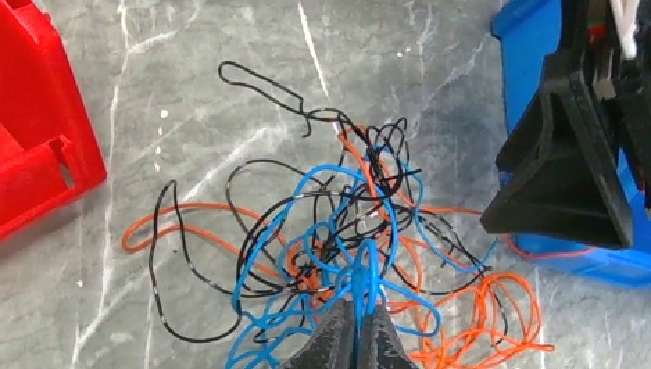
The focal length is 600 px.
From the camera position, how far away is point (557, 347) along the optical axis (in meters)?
0.397

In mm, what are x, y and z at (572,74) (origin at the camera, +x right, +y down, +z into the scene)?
(90, -40, 215)

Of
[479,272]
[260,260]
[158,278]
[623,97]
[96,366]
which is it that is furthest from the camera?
[479,272]

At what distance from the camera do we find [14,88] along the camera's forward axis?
24.6 cm

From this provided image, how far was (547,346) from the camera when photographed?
39.0cm

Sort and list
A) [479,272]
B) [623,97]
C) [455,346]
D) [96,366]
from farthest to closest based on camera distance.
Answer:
[479,272], [455,346], [96,366], [623,97]

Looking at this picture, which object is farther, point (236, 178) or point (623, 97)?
point (236, 178)

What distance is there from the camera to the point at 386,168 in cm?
37.7

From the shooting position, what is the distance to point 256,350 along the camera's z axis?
0.962ft

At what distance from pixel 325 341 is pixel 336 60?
0.295 metres

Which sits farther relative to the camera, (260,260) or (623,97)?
(260,260)

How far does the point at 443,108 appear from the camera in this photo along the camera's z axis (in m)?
0.420

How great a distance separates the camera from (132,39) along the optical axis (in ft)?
1.060

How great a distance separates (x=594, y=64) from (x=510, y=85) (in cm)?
23.9

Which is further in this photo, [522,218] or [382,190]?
[382,190]

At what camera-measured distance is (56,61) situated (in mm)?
222

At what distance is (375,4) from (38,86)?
250 mm

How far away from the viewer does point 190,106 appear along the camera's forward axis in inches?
12.80

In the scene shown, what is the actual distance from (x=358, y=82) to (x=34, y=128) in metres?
0.197

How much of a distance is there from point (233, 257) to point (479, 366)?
168mm

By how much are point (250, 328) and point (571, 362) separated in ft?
0.786

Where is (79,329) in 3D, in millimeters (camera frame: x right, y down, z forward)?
(-104, 62, 262)

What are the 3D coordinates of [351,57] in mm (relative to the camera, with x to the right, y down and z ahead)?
(18, -80, 394)
